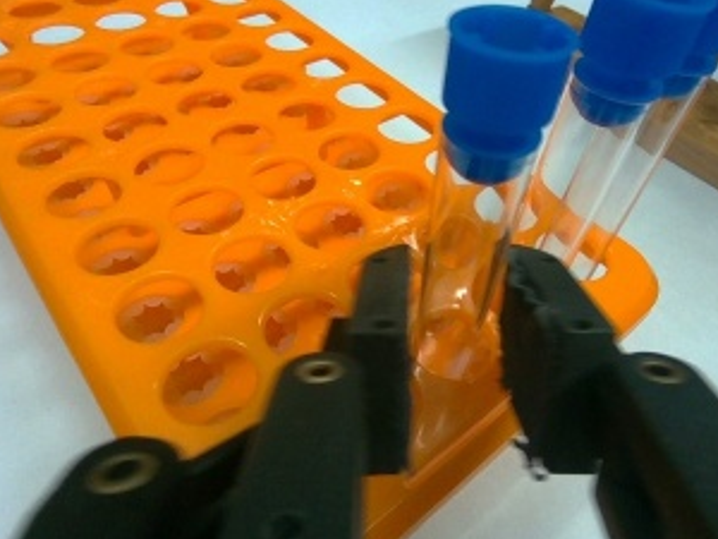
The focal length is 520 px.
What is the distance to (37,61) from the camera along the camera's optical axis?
0.18m

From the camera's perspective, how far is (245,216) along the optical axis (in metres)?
0.14

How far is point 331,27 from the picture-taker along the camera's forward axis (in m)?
0.32

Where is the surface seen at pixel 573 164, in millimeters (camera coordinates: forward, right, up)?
(78, 33, 16)

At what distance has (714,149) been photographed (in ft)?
0.73

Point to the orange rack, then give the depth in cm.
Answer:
(142,212), 13.7 cm

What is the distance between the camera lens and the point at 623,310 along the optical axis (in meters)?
0.11

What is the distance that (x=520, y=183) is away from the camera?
6.5cm

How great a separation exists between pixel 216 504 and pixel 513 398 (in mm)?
48

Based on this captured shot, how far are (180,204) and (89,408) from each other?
0.07 meters

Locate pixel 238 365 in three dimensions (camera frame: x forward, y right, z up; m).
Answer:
(0.111, -0.025, -0.020)

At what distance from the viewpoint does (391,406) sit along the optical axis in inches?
2.99

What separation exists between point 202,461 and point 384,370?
2.6cm

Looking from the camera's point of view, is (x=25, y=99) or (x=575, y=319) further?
(x=25, y=99)

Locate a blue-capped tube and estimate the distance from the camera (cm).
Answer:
(477, 202), 6.6 cm

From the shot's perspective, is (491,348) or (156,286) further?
(156,286)

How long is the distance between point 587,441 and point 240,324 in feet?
0.24

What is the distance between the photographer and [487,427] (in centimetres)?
8.9
